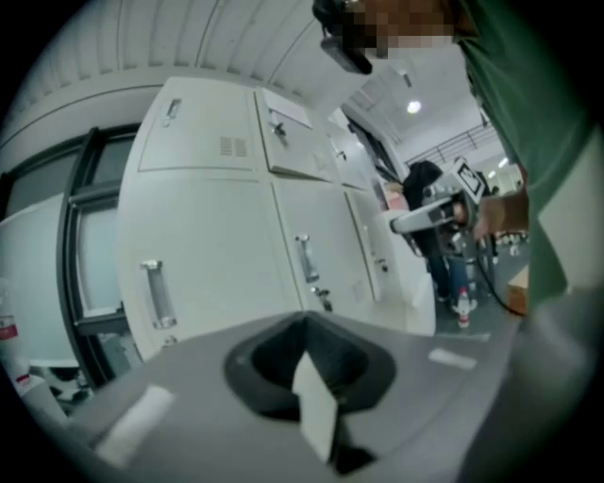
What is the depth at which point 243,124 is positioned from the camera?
333 mm

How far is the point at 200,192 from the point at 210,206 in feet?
0.118

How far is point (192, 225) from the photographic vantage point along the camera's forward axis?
0.215 m

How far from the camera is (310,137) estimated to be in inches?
19.19

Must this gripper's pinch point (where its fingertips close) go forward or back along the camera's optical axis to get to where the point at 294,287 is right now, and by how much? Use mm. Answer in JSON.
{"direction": "forward", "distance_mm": 188}

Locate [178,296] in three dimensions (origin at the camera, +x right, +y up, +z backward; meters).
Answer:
(-0.199, -0.085, -0.176)

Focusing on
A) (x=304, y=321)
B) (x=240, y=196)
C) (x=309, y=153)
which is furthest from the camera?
(x=309, y=153)

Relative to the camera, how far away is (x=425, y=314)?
0.635 metres

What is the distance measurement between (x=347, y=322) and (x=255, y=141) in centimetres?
45.8

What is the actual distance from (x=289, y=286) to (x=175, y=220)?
252mm

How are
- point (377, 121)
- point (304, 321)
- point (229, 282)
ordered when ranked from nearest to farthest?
point (304, 321)
point (229, 282)
point (377, 121)

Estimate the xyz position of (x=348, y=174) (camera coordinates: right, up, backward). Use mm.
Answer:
(200, 309, -582)

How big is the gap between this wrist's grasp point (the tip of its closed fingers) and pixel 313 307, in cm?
21.5

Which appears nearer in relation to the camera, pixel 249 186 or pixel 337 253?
pixel 249 186

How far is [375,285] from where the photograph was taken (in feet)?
1.520

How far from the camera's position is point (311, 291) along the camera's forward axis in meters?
0.312

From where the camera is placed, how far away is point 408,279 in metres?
0.612

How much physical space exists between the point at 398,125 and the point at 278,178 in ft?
20.819

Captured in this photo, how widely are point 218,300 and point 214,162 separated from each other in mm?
286

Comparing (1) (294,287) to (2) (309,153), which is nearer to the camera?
(1) (294,287)

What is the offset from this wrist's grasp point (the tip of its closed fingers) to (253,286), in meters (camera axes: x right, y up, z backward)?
(-0.102, -0.027, -0.142)

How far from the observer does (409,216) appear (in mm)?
176

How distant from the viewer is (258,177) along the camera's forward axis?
317 millimetres

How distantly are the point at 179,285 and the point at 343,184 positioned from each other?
58.5cm

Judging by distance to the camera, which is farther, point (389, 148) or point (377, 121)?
point (389, 148)

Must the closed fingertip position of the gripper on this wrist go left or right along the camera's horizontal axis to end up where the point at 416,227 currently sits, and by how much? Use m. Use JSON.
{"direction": "right", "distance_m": 0.151}

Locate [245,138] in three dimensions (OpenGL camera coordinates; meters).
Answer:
(-0.159, 0.291, -0.324)
